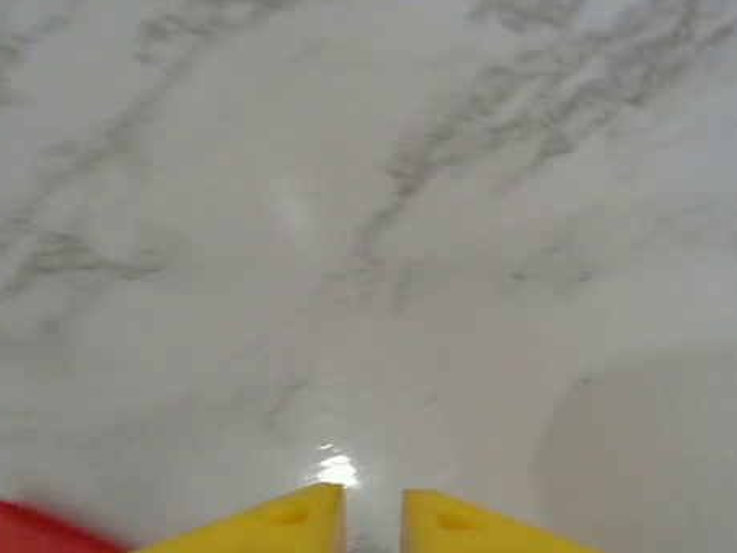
Between the spot at pixel [562, 299] and the spot at pixel [266, 103], what's closest to the camera?

spot at pixel [562, 299]

how far away is the spot at pixel [63, 126] from the camera in this shot
(Unit: mm) Digits only.

187

Okay, the spot at pixel [582, 279] versus the spot at pixel [142, 65]: which one's closer to the camera?

spot at pixel [582, 279]

